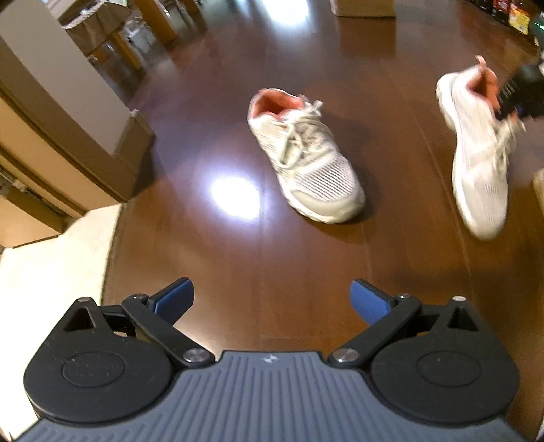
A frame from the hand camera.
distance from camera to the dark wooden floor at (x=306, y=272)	12.6 inches
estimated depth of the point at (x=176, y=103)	23.5 inches
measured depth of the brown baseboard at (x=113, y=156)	17.2 inches
